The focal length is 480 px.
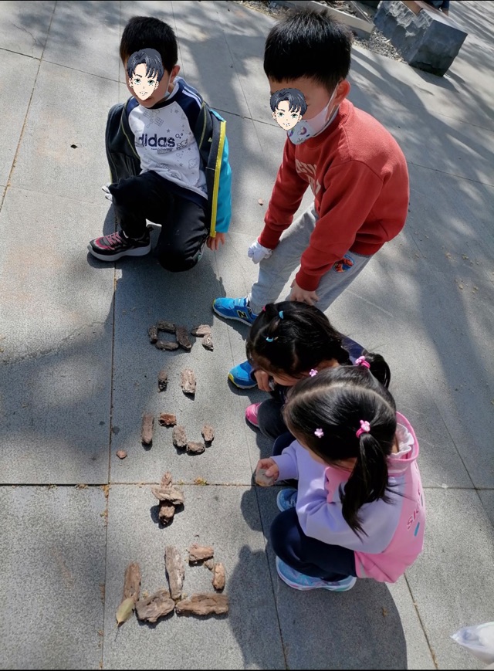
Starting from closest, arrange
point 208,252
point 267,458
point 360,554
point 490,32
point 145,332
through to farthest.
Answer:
1. point 360,554
2. point 267,458
3. point 145,332
4. point 208,252
5. point 490,32

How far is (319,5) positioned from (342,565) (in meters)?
7.38

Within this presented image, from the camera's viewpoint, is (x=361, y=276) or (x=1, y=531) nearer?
(x=1, y=531)

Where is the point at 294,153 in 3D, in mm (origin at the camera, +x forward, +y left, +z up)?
(2203, -217, 831)

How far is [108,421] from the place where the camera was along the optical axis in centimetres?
210

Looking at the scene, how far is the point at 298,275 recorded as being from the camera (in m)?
2.20

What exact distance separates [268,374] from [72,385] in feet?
2.93

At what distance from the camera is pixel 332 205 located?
1928mm

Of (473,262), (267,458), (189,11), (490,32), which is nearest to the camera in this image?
(267,458)

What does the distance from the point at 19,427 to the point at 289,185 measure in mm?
1629

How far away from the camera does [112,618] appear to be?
63.2 inches

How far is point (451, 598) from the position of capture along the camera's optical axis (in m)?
1.93

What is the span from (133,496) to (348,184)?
4.82ft

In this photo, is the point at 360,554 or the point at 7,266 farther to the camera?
the point at 7,266

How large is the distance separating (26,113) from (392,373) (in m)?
3.06

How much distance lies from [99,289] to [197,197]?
748mm

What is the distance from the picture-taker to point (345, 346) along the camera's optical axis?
6.59 feet

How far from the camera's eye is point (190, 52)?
4.90 meters

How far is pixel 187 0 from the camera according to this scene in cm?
582

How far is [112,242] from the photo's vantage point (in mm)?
2725

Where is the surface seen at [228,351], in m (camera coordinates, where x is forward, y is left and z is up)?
(2.56, 0.10, -0.09)

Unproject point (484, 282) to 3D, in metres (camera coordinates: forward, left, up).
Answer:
(3.63, -1.79, 0.40)

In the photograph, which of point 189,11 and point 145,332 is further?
point 189,11
